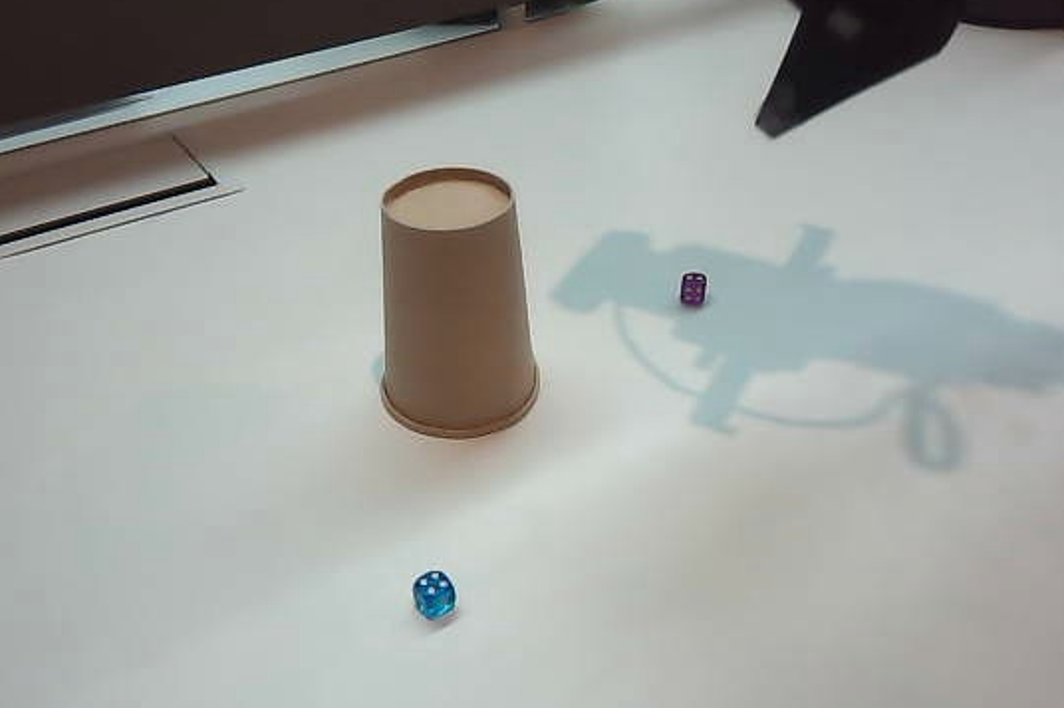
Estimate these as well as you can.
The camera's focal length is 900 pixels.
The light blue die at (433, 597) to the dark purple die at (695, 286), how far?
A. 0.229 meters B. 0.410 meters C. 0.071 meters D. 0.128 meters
A.
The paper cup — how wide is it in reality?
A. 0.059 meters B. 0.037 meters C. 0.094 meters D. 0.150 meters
A.
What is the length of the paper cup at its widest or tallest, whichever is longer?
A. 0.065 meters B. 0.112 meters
B.
